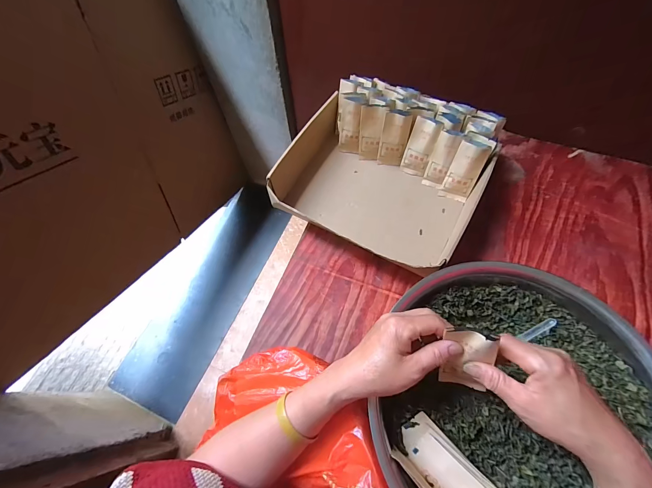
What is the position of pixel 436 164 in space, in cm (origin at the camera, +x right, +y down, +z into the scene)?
(20.5, -14.8, 54.2)

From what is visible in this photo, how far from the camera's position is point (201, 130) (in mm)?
914

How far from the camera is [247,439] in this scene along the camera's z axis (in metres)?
0.324

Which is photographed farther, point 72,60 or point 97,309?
point 97,309

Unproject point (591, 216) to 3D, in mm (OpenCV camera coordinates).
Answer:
(486, -50, 535)

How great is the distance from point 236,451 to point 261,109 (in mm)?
826

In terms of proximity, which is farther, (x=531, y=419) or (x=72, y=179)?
(x=72, y=179)

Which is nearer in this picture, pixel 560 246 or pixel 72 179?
pixel 560 246

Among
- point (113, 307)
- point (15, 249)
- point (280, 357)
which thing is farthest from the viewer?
point (113, 307)

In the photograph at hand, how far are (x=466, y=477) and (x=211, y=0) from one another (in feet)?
3.095

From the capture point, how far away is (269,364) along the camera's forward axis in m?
0.417

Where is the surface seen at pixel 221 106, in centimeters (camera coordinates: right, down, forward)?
(-33.2, -43.9, 93.5)

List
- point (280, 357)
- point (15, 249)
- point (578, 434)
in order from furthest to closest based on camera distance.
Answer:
point (15, 249) > point (280, 357) > point (578, 434)

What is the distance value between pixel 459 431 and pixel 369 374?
155 millimetres

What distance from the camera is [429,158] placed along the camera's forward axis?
0.548 meters

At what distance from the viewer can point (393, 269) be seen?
0.504 meters

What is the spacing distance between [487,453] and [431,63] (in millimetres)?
769

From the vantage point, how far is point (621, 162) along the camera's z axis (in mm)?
596

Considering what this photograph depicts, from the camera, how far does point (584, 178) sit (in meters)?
0.564

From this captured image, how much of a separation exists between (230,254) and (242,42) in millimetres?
695

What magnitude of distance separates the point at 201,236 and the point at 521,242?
99.5 centimetres

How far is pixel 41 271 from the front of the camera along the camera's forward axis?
61.5 cm

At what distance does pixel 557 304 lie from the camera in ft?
1.310
